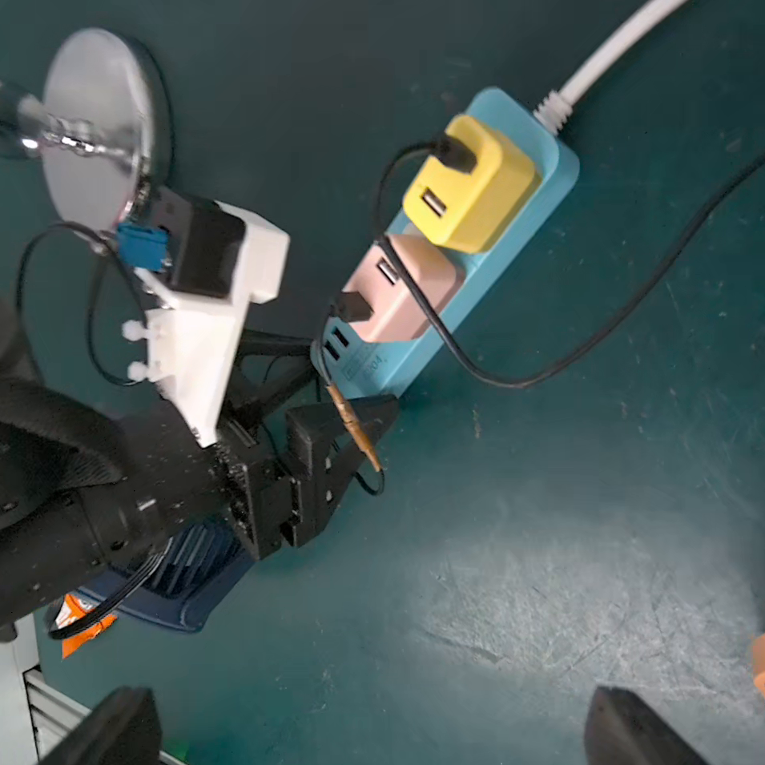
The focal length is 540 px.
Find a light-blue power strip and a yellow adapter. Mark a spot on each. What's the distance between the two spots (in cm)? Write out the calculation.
Light-blue power strip: at (372, 369), depth ~ 28.4 cm
Yellow adapter: at (463, 209), depth ~ 21.4 cm
Offset across the image ~ 6.2 cm
Depth offset = 28.4 - 21.4 = 7.0 cm
Total distance = sqrt(offset across the image**2 + depth offset**2) = sqrt(6.2**2 + 7.0**2) = 9.4 cm
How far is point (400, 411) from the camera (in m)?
0.310
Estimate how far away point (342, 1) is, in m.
0.298
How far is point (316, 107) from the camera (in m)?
0.316
